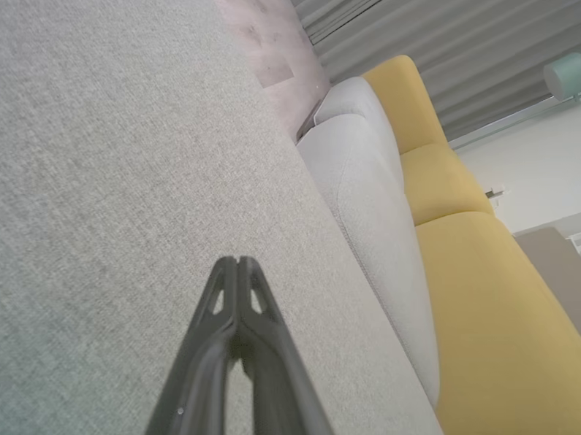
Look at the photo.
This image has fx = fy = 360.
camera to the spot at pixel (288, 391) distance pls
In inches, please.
2.5 in

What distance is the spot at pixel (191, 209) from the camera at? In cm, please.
18.3 cm

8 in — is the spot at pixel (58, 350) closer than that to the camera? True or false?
True

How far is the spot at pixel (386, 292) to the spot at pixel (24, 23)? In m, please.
0.673 m

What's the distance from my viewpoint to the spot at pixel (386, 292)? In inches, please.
27.6 in

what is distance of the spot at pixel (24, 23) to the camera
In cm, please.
13.5 cm

